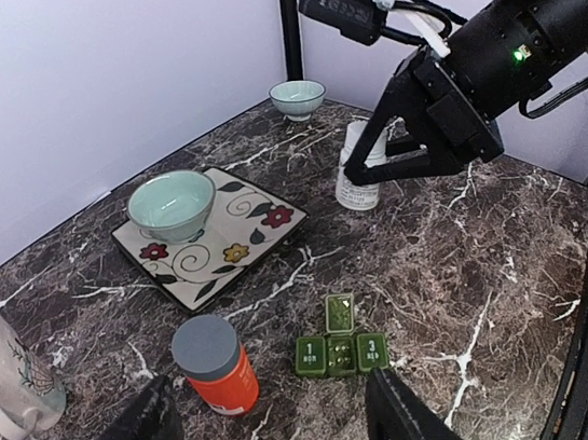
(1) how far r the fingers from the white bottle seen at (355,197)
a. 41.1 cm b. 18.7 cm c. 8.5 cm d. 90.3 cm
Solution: b.
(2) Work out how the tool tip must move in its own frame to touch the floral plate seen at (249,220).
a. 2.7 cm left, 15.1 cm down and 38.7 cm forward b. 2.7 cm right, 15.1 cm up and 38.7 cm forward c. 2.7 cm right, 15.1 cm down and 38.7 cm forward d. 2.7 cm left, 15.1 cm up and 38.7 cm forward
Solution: a.
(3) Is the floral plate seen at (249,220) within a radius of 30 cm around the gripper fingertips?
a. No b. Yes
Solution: a.
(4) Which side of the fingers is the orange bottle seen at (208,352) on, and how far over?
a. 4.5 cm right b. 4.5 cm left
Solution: b.
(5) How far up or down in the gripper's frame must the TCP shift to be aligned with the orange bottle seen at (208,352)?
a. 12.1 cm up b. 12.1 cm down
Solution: b.
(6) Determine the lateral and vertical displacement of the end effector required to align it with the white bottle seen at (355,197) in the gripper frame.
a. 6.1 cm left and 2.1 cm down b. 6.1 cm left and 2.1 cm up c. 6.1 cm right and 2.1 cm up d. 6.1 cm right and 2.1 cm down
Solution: d.
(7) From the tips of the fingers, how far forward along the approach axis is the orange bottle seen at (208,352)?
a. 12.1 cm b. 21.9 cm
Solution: a.
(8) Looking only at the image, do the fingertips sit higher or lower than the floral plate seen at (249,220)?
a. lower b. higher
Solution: a.
